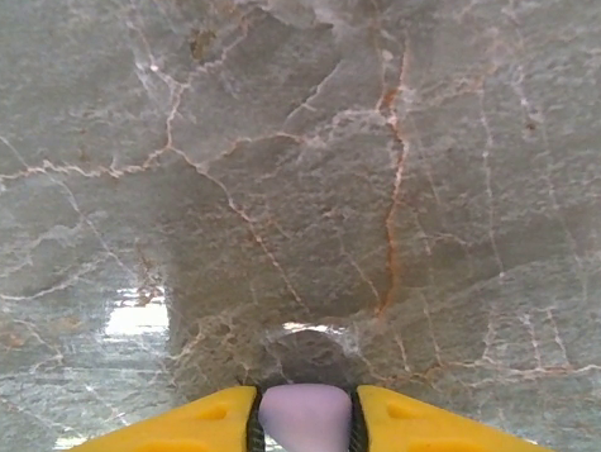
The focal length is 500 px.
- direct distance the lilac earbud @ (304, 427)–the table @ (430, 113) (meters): 0.056
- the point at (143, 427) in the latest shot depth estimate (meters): 0.073
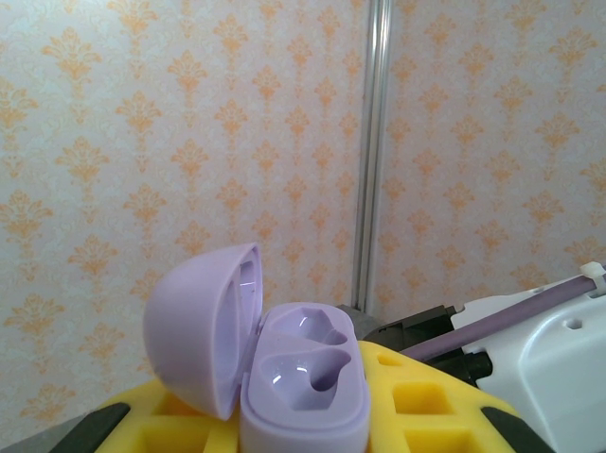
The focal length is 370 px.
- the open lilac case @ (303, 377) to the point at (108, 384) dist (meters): 0.571
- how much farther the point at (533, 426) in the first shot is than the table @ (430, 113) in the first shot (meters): 0.024
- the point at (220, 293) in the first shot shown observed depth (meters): 0.083
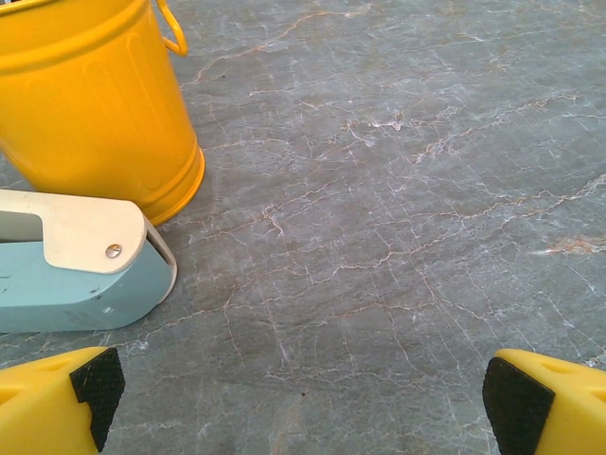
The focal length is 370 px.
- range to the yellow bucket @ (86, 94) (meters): 0.143
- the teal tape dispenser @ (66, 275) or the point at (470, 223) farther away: point at (470, 223)
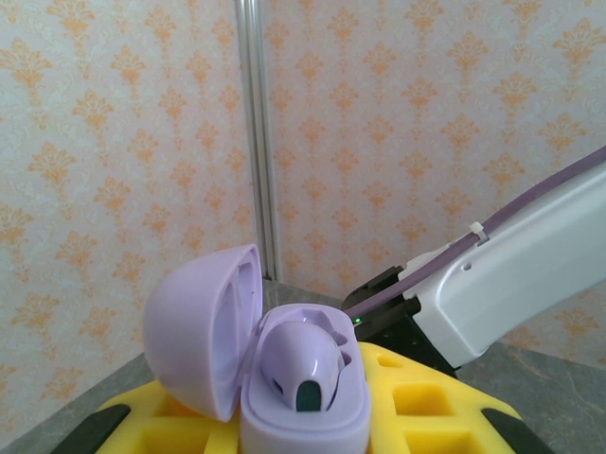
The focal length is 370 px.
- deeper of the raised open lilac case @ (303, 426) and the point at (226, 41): point at (226, 41)
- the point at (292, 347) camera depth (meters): 0.058
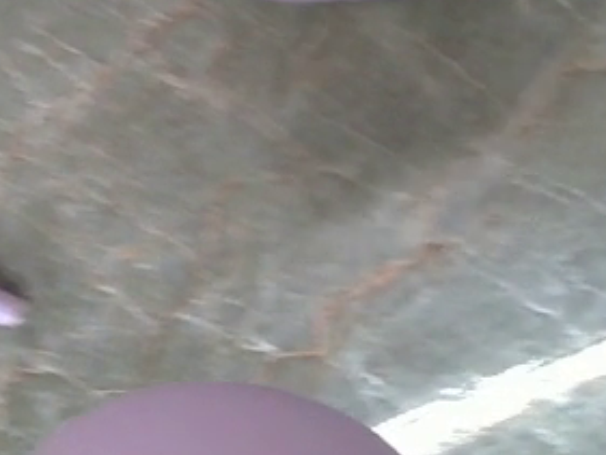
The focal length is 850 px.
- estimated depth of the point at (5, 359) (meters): 0.169
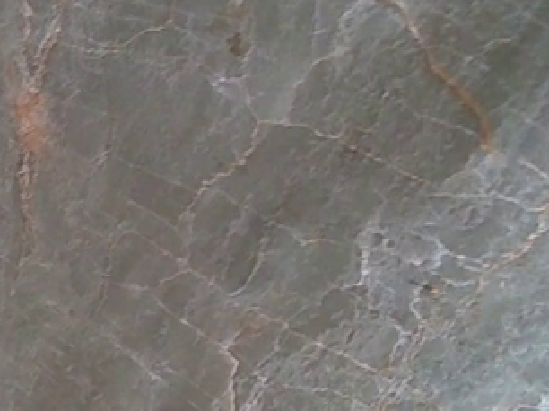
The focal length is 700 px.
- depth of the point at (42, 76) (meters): 0.159
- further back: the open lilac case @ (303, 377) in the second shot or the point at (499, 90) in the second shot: point at (499, 90) in the second shot
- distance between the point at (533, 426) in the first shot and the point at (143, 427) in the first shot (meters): 0.071
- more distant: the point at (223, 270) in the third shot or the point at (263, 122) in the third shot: point at (263, 122) in the third shot
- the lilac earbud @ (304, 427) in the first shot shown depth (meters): 0.085
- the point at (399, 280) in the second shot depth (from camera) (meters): 0.832
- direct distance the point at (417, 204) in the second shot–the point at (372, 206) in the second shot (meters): 0.103
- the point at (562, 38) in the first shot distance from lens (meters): 0.064
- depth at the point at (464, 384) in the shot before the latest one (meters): 0.145
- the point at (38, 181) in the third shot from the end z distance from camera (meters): 0.479
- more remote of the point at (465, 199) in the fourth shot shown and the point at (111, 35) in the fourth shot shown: point at (465, 199) in the fourth shot shown
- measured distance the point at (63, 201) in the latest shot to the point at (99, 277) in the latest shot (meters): 0.021
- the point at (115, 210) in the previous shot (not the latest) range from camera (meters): 0.147
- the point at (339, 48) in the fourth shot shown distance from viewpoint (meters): 0.677
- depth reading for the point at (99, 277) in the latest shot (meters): 0.174
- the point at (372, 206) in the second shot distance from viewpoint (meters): 0.832
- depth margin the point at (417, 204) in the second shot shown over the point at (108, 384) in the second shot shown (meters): 0.243
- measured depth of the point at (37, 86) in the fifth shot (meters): 0.141
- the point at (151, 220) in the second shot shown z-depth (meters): 0.531
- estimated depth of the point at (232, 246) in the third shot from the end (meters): 0.824
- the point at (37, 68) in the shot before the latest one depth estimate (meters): 0.139
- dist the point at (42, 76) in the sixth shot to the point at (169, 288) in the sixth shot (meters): 0.057
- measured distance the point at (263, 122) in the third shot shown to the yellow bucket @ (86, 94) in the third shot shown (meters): 0.131
